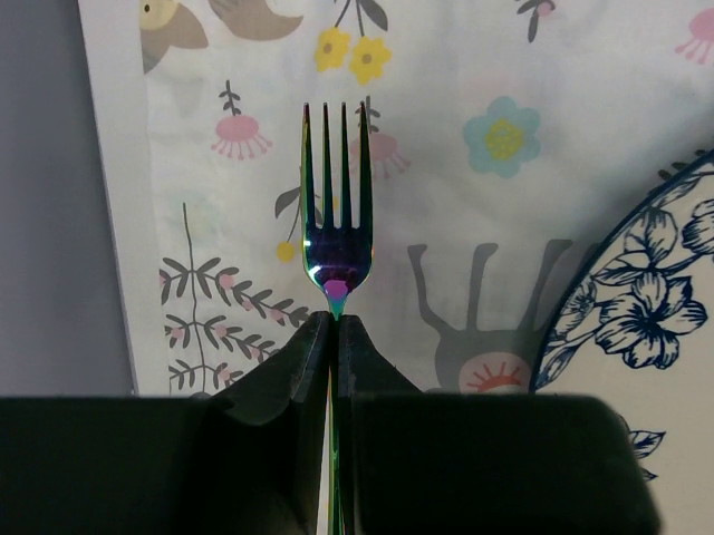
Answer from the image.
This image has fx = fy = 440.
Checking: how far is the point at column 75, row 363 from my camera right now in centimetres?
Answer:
around 22.5 cm
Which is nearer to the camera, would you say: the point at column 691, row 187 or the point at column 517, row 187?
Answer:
the point at column 691, row 187
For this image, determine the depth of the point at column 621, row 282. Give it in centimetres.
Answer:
around 14.3 cm
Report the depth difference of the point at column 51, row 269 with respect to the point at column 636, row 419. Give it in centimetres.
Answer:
around 4.9 cm
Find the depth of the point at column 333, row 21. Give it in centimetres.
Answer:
around 15.2 cm
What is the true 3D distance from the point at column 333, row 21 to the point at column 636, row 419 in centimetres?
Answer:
around 18.3 cm
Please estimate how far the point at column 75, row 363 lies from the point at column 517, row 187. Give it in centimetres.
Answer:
around 22.9 cm
